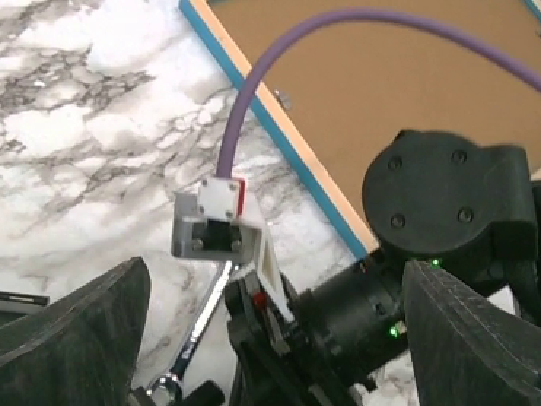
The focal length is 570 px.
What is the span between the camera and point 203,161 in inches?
19.02

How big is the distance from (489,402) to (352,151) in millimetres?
445

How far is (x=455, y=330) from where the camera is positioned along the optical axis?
4.12 inches

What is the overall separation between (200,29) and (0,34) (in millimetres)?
164

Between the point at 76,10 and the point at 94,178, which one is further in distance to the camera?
the point at 76,10

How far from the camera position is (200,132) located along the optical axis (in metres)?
0.493

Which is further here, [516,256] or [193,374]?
[193,374]

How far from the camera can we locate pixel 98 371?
0.117m

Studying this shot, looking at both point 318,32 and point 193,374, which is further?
point 318,32

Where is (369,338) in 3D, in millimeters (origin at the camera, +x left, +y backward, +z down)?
(-51, -291, 69)

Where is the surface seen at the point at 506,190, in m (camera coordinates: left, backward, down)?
(-0.096, -0.226, -0.005)

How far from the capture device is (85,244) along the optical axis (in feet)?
1.398

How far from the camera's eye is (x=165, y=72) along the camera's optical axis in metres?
0.504

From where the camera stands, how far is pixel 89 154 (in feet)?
1.489

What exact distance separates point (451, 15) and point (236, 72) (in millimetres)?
297

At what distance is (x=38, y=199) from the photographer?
1.403ft

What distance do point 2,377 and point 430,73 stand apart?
1.905ft

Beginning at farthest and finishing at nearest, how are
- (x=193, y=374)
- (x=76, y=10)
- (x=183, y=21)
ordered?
1. (x=183, y=21)
2. (x=76, y=10)
3. (x=193, y=374)

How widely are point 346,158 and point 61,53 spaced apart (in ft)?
0.844

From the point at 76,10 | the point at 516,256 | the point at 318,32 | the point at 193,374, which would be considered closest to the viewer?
the point at 516,256

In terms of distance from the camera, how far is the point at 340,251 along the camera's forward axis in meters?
0.493

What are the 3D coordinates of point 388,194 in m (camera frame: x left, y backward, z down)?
(-0.050, -0.239, -0.003)

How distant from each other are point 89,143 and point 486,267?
32.3cm
